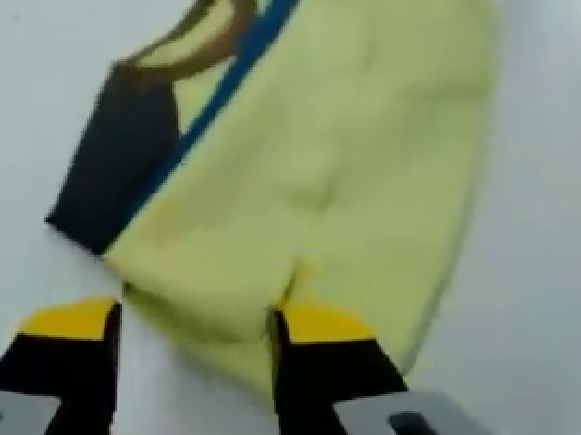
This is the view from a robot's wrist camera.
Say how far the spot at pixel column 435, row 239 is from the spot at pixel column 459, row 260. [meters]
0.016 m
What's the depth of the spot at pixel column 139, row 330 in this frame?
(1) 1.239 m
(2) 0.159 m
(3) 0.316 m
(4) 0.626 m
2
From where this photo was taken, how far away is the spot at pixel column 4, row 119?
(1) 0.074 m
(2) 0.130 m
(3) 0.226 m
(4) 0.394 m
3
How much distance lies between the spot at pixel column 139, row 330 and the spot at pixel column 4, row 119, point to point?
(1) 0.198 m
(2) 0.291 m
1
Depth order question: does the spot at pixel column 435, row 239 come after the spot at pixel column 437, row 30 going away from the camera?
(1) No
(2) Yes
1
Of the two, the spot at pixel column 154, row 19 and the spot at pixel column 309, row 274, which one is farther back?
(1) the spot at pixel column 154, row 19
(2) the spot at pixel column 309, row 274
1
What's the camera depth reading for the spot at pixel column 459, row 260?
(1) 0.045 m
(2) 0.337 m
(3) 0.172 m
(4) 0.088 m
3
